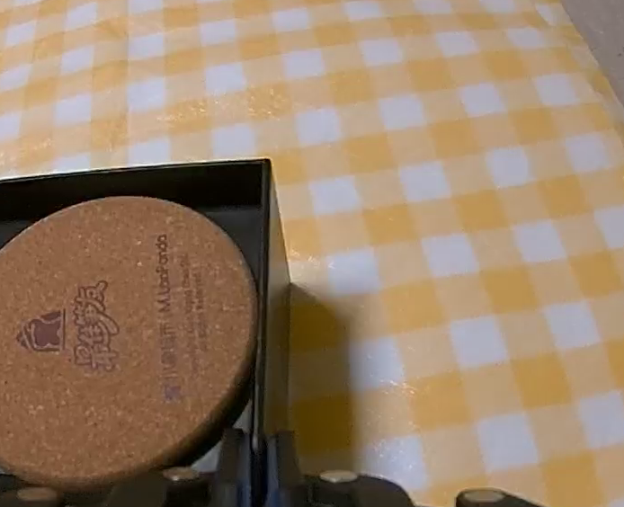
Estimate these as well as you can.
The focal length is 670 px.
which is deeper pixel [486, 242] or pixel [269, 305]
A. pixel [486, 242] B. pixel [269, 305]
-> A
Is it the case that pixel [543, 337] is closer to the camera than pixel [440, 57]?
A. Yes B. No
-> A
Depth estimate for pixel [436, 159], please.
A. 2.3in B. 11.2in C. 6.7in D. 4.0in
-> B
